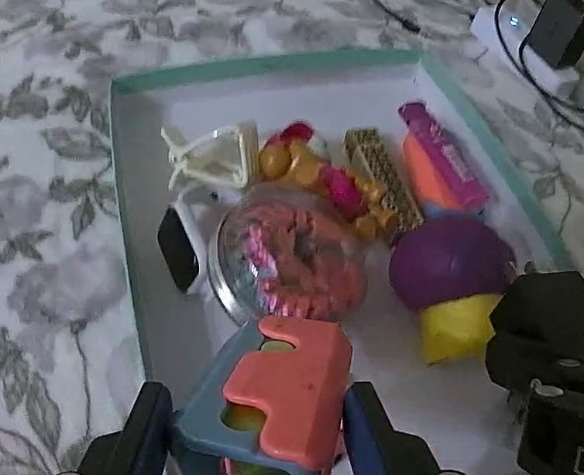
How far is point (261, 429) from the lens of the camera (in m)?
0.102

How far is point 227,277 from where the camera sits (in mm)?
192

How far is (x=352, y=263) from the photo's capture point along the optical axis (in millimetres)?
213

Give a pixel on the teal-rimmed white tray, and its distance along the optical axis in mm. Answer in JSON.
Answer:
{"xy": [255, 68], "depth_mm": 314}

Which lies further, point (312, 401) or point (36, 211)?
point (36, 211)

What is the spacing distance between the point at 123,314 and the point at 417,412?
15.1cm

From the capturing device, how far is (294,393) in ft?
0.355

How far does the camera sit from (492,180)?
29.8 cm

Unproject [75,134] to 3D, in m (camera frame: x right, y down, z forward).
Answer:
(-0.144, -0.071, 0.292)

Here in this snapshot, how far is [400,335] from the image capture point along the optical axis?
231mm

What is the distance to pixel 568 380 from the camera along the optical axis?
10.3cm

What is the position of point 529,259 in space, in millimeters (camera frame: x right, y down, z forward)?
(147, 11, 269)

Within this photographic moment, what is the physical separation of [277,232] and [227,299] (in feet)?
0.116

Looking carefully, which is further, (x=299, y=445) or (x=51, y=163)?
(x=51, y=163)

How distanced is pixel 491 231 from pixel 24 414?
0.770 ft

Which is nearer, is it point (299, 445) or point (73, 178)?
point (299, 445)

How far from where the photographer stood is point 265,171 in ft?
0.796

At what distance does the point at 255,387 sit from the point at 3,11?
486mm
